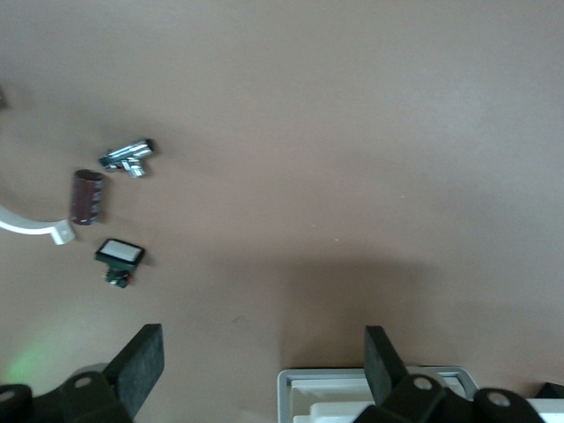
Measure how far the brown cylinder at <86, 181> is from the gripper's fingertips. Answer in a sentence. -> From the end effector fingertips to the brown cylinder at <86, 181> it is 0.323m.
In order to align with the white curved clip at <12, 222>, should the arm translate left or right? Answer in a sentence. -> Relative to the end effector, the white curved clip at <12, 222> falls on the left.
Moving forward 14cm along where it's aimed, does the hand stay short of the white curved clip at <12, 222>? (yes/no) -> Yes.
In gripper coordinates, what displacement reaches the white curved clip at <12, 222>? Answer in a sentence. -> In gripper coordinates, the offset from the fingertips to the white curved clip at <12, 222> is 0.323m to the left, 0.031m up and 0.253m forward.
